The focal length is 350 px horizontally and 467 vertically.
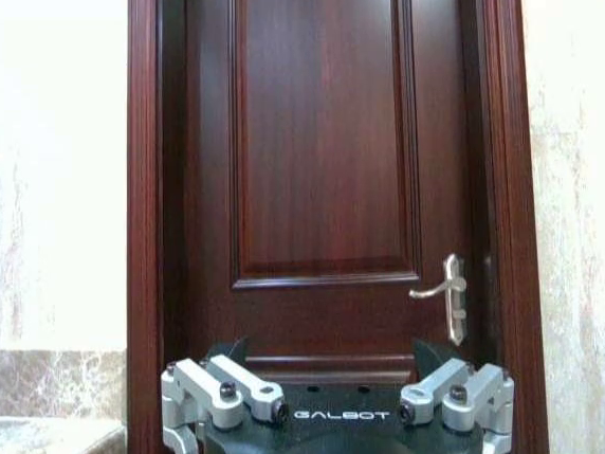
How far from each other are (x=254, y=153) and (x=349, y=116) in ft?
0.793

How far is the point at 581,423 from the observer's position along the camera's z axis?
0.603 meters

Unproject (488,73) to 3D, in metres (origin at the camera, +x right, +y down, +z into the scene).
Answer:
(0.375, -0.232, 0.684)

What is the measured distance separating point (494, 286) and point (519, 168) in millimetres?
175

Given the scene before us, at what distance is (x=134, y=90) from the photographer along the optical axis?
81.1cm

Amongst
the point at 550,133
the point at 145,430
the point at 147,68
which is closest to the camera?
the point at 550,133

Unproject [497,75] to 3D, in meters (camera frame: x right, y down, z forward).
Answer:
(0.385, -0.224, 0.667)

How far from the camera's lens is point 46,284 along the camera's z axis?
2.734 feet

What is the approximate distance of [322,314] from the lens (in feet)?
2.634

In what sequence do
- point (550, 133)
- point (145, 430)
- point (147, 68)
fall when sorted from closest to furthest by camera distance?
point (550, 133), point (145, 430), point (147, 68)

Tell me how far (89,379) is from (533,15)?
1.095 meters

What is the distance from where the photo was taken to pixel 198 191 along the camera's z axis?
34.45 inches

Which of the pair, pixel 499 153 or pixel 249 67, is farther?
pixel 249 67

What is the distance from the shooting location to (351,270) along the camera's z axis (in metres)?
0.798

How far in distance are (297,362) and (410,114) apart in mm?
507

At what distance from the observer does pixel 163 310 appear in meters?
0.774

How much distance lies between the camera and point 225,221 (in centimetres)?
85.9

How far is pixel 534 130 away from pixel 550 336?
0.295m

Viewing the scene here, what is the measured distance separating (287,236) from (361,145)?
9.42 inches

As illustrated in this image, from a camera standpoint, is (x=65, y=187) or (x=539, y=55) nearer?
(x=539, y=55)

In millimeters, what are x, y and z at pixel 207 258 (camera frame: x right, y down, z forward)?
(-234, 60, 860)

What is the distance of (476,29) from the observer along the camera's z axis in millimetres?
719
